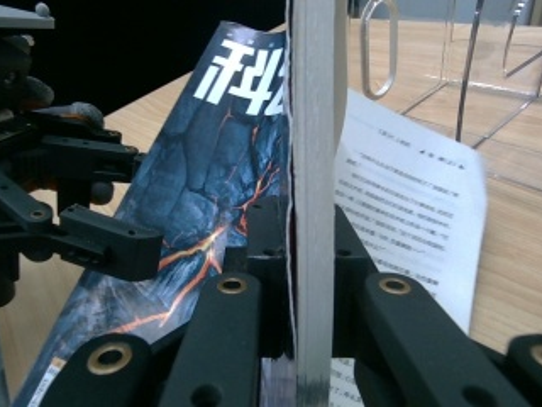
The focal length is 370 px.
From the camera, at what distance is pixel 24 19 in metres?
0.176

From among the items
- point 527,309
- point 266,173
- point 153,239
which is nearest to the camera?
point 153,239

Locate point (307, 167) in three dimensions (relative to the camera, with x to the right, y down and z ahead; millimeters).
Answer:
(6, -6, 61)

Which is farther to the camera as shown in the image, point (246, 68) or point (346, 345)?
point (246, 68)

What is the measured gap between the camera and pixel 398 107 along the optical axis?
364mm

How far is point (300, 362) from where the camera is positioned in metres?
0.066

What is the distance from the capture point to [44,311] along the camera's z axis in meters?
0.269

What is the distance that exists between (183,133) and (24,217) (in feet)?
0.278

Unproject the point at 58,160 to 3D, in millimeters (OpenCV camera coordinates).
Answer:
(-112, -23, 190)

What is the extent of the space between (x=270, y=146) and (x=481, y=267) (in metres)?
0.144

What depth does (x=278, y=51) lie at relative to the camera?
20.0cm

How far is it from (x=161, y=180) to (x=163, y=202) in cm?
1.3

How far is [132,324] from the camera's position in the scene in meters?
0.145

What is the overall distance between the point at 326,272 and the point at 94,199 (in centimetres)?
19.2

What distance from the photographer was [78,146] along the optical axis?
0.190 meters

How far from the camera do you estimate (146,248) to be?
0.465ft

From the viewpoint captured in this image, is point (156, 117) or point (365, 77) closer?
point (365, 77)

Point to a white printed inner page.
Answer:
[407, 211]
